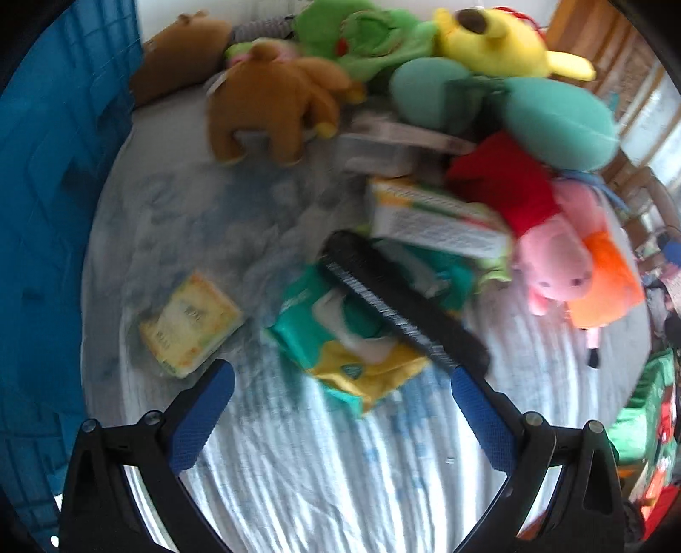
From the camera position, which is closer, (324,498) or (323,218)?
(324,498)

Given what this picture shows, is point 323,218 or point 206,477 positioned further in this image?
point 323,218

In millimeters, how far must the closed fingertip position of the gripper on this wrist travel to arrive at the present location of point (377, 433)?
83

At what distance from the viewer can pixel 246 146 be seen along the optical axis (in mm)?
252

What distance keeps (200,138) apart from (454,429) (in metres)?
0.407

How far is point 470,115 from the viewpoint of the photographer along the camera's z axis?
228mm

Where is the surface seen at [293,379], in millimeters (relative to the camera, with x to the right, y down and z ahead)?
(-32, 64, 173)

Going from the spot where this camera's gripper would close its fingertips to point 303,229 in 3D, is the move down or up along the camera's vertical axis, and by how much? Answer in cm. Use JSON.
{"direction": "up", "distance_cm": 8.5}

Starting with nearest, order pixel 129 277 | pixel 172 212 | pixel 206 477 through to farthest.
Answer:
pixel 206 477 → pixel 129 277 → pixel 172 212

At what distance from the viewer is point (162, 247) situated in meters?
0.194

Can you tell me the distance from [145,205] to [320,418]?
26.0 centimetres

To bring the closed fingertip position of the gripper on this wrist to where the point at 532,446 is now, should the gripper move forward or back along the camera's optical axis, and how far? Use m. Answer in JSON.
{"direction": "back", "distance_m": 0.083}

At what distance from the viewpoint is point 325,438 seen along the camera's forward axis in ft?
0.525

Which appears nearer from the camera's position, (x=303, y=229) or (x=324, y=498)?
(x=324, y=498)

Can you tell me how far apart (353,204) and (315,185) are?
0.138 feet

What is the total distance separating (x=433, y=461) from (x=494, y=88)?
35.3cm

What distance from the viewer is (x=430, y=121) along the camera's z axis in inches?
9.60

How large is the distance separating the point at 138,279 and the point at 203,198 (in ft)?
0.323

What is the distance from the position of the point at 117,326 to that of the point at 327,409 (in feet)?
0.610

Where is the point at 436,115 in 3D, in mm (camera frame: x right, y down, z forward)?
(110, -195, 235)

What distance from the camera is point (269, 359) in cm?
17.6

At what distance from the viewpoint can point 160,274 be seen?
184 mm

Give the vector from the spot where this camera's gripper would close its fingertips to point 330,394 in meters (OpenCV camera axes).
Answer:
(-0.006, 0.040, 0.041)

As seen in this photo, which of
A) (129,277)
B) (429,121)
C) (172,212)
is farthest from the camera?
(429,121)

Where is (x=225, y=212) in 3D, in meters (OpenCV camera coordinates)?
(-0.103, -0.068, 0.216)

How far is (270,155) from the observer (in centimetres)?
25.0

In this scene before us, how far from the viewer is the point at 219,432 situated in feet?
0.491
